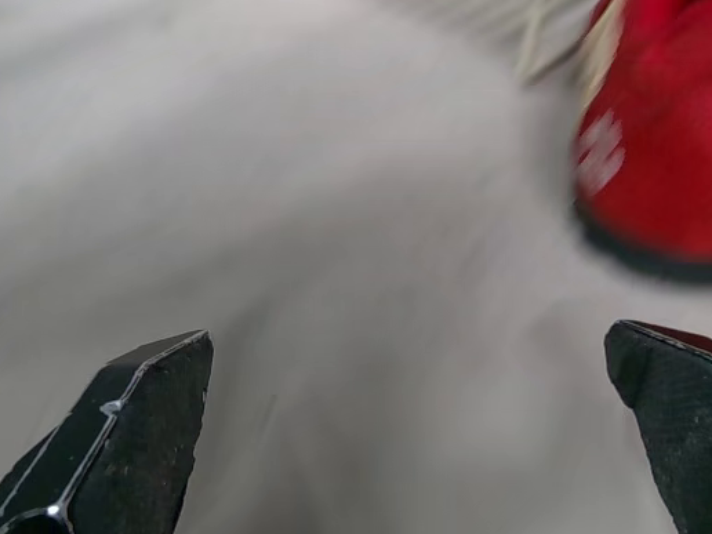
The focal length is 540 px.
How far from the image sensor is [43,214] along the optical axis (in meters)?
0.157

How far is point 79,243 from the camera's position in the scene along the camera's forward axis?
14.9 cm

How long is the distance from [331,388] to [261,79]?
0.427 ft

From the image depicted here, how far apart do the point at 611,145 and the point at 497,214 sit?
3.4 cm

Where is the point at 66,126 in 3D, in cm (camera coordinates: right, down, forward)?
(-10.0, -4.9, 18.6)

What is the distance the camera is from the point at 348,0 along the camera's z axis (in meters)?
0.238

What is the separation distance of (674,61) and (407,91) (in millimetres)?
94

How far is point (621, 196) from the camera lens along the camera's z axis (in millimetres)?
130

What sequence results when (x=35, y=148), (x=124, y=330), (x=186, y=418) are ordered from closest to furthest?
(x=186, y=418) → (x=124, y=330) → (x=35, y=148)

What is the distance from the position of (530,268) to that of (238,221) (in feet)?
0.264

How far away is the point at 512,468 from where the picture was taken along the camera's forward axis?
3.93 inches

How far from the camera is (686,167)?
0.115m

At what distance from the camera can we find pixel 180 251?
14.5 centimetres

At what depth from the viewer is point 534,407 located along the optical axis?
107mm

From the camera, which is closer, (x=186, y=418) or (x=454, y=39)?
(x=186, y=418)

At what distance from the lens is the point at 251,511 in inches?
3.82

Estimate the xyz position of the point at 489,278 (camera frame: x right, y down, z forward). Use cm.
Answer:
(3.3, 0.3, 13.3)

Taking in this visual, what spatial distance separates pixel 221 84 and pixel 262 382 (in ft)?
0.414

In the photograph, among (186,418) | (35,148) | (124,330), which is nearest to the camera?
(186,418)

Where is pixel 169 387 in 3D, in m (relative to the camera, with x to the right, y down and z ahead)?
(-0.029, 0.018, 0.081)

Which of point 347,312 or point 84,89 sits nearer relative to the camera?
point 347,312
